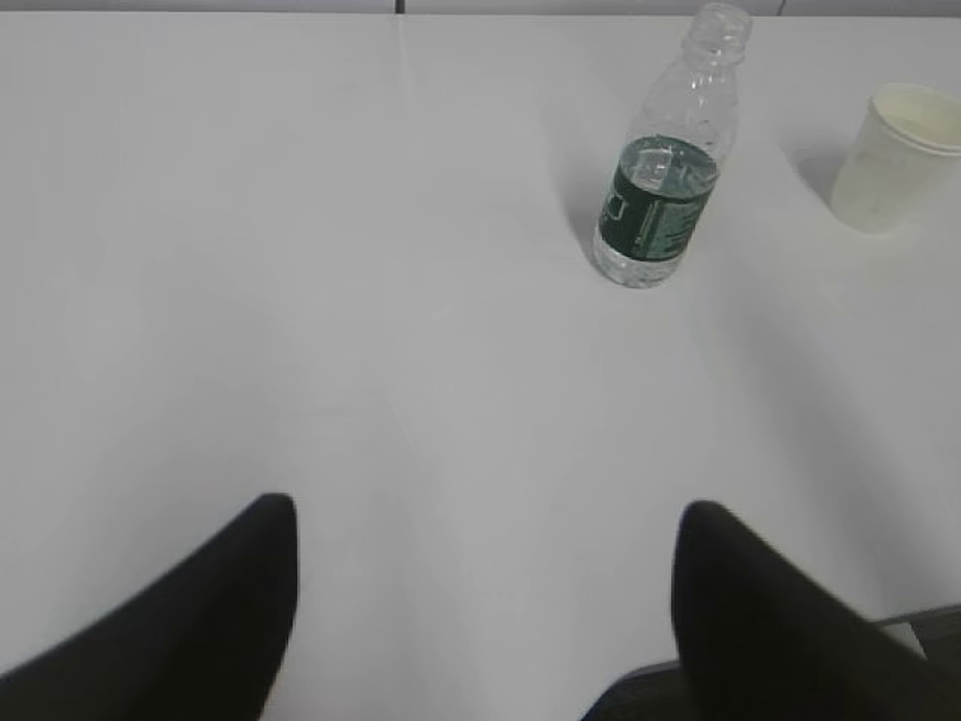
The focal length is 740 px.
<question>Needed: the hand-frame displacement taking the fingertips to the bottle at pixel <682, 131>. Report lengths in metres.</question>
<answer>Estimate: 0.103 metres to the right, 0.036 metres up and 0.311 metres forward.</answer>
